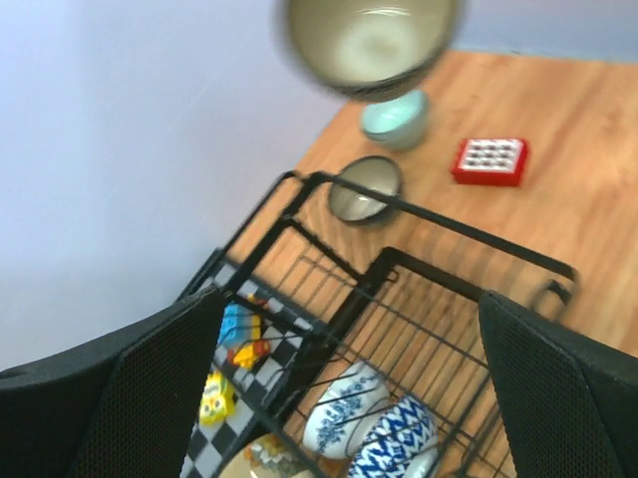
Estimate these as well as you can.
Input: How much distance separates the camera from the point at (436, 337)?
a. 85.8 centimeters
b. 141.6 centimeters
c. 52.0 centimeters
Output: c.
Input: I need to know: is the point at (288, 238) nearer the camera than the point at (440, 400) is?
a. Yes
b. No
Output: b.
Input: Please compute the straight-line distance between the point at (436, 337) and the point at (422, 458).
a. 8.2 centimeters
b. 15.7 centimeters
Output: b.
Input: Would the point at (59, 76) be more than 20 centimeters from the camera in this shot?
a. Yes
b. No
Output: a.
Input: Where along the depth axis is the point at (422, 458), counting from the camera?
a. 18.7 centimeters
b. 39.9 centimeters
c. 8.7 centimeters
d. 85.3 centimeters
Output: b.
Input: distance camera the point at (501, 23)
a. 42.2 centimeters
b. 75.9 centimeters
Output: b.
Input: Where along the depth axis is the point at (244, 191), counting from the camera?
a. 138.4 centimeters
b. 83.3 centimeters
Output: b.
